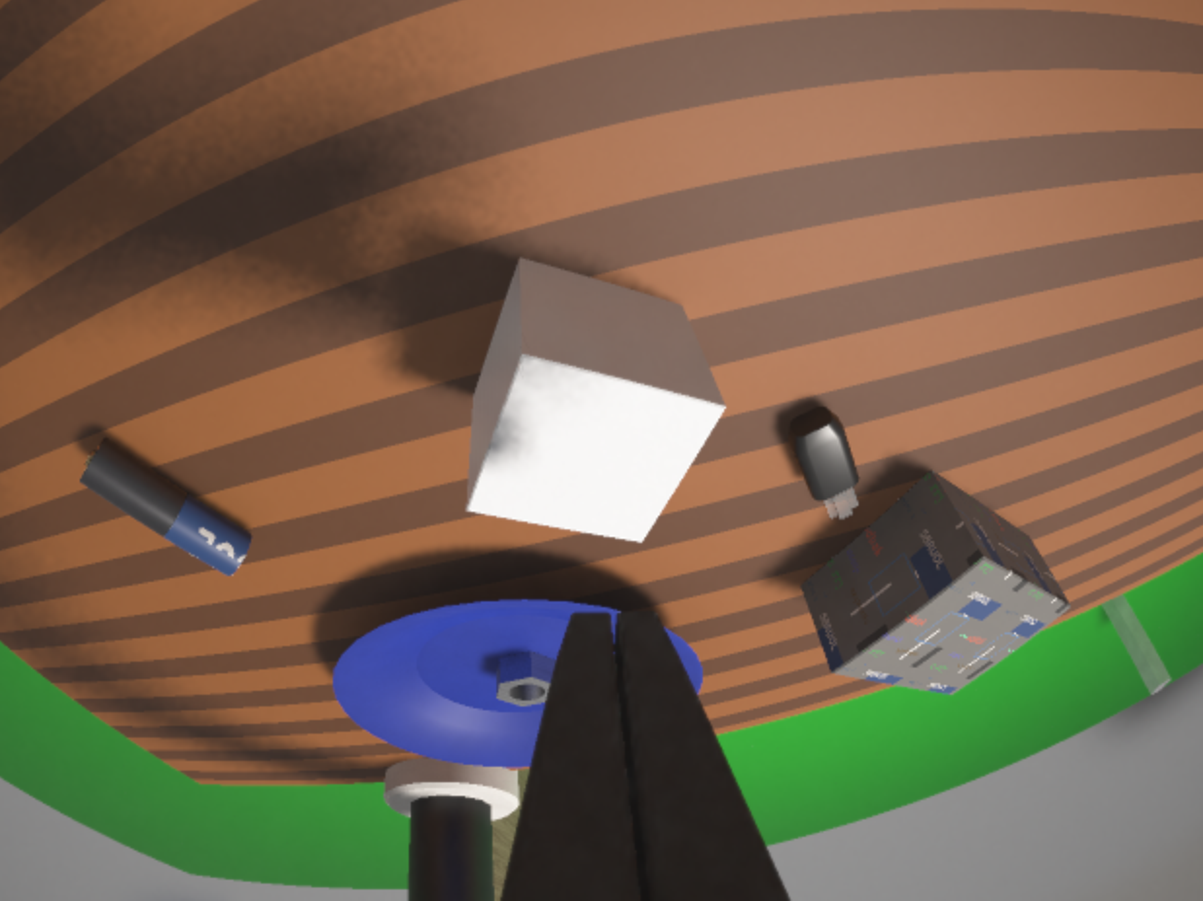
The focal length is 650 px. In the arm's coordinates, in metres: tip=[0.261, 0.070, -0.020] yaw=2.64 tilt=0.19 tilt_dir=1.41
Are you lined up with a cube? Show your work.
Cube: pixel (586, 405)
Where the gripper would land: (590, 473)
Offset right in the picture ≈ -0.001 m
Offset up in the picture ≈ 0.020 m
Picture right, in the arm's axes = (cos(yaw), sin(yaw)) = (cos(2.64), sin(2.64)) = (-0.877, 0.481)
Picture up, in the arm's axes = (-sin(yaw), cos(yaw)) = (-0.481, -0.877)
Move = offset right × picture right + offset up × picture up = -0.001 × (-0.877, 0.481) + 0.020 × (-0.481, -0.877) = (-0.009, -0.018) m
Goal = tip + move = (0.261, 0.070) + (-0.009, -0.018) = (0.252, 0.052) m
Length of the move = √((-0.009)² + (-0.018)²) = 0.02012 m
Lined up (within 0.02 m)? 0.02012 ≥ 0.02, so no
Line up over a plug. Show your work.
Plug: pixel (826, 460)
Where the gripper would land: (590, 473)
Offset right in the picture ≈ 0.082 m
Offset up in the picture ≈ -0.030 m (as if seen from straight overhead; perspective puts the point's pixel above the landing spot)
Picture right, in the arm's axes = (cos(yaw), sin(yaw)) = (cos(2.64), sin(2.64)) = (-0.877, 0.481)
Picture up, in the arm's axes = (-sin(yaw), cos(yaw)) = (-0.481, -0.877)
Move = offset right × picture right + offset up × picture up = 0.082 × (-0.877, 0.481) + (-0.030) × (-0.481, -0.877) = (-0.057, 0.066) m
Goal = tip + move = (0.261, 0.070) + (-0.057, 0.066) = (0.204, 0.136) m
Length of the move = √((-0.057)² + 0.066²) = 0.087 m
Lined up already (within 0.02 m)? 0.087 ≥ 0.02, so no
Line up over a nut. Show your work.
Nut: pixel (524, 672)
Where the gripper would land: (590, 473)
Offset right in the picture ≈ -0.019 m
Offset up in the picture ≈ -0.148 m
Picture right, in the arm's axes = (cos(yaw), sin(yaw)) = (cos(2.64), sin(2.64)) = (-0.877, 0.481)
Picture up, in the arm's axes = (-sin(yaw), cos(yaw)) = (-0.481, -0.877)
Move = offset right × picture right + offset up × picture up = -0.019 × (-0.877, 0.481) + (-0.148) × (-0.481, -0.877) = (0.088, 0.121) m
Goal = tip + move = (0.261, 0.070) + (0.088, 0.121) = (0.349, 0.191) m
Length of the move = √(0.088² + 0.121²) = 0.150 m
Lined up already (within 0.02 m)? 0.150 ≥ 0.02, so no
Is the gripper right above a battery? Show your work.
Battery: pixel (166, 508)
Where the gripper would land: (590, 473)
Offset right in the picture ≈ -0.139 m
Offset up in the picture ≈ -0.041 m
Picture right, in the arm's axes = (cos(yaw), sin(yaw)) = (cos(2.64), sin(2.64)) = (-0.877, 0.481)
Picture up, in the arm's axes = (-sin(yaw), cos(yaw)) = (-0.481, -0.877)
Move = offset right × picture right + offset up × picture up = -0.139 × (-0.877, 0.481) + (-0.041) × (-0.481, -0.877) = (0.142, -0.031) m
Goal = tip + move = (0.261, 0.070) + (0.142, -0.031) = (0.403, 0.039) m
Length of the move = √(0.142² + (-0.031)²) = 0.145 m
Lined up (within 0.02 m)? 0.145 ≥ 0.02, so no
